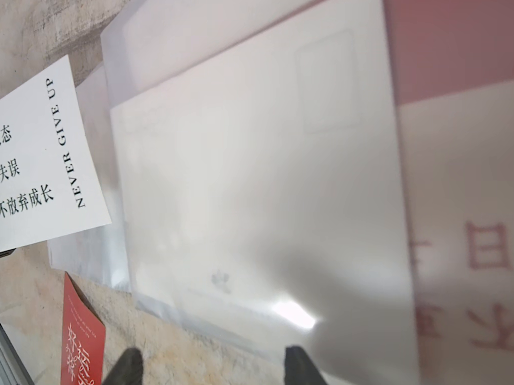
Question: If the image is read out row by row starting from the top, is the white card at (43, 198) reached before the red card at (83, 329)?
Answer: yes

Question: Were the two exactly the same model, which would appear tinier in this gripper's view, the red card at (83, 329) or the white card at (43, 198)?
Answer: the red card

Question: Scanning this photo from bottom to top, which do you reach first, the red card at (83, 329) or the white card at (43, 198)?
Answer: the red card

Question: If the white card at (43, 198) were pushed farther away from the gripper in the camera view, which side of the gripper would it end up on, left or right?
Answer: left

